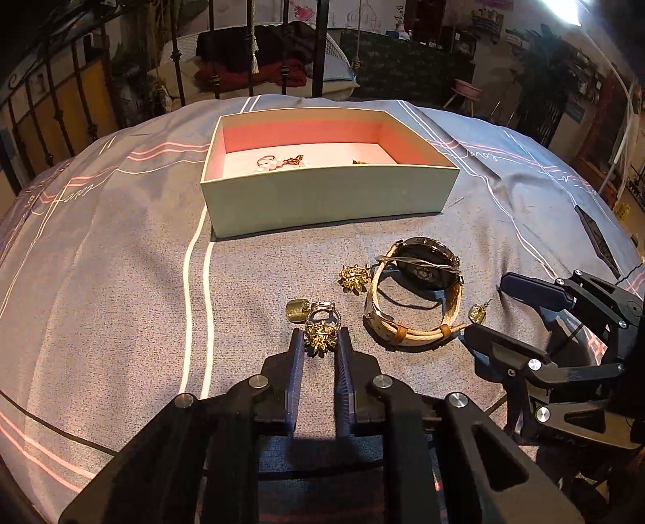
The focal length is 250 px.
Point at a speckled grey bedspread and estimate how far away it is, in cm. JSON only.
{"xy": [121, 282], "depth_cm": 13.0}
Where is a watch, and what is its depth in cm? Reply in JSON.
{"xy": [419, 290], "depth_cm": 15.0}
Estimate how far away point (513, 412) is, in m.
0.088
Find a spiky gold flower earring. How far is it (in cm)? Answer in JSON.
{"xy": [321, 337], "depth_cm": 12.0}
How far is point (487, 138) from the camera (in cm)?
36.0
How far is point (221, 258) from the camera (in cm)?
15.2
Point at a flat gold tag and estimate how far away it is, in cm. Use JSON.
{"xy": [297, 310], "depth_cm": 13.2}
